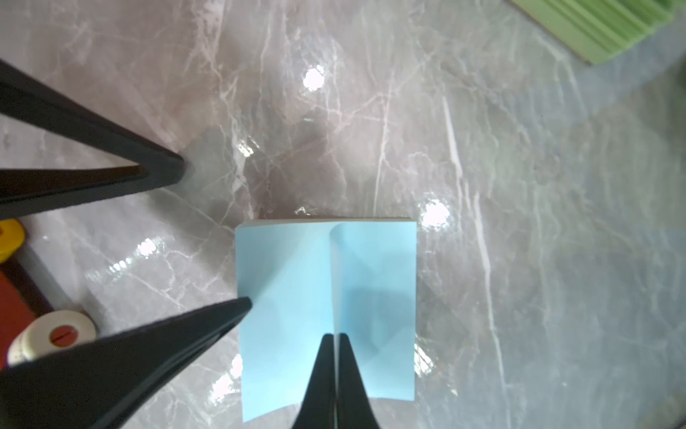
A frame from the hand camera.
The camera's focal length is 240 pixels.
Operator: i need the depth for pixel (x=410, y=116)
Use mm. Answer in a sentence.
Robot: It's about 105 mm away.
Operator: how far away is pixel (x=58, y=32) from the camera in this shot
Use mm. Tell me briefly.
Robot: Approximately 122 mm.
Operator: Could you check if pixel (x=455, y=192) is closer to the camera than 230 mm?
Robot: Yes
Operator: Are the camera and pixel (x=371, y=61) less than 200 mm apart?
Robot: Yes
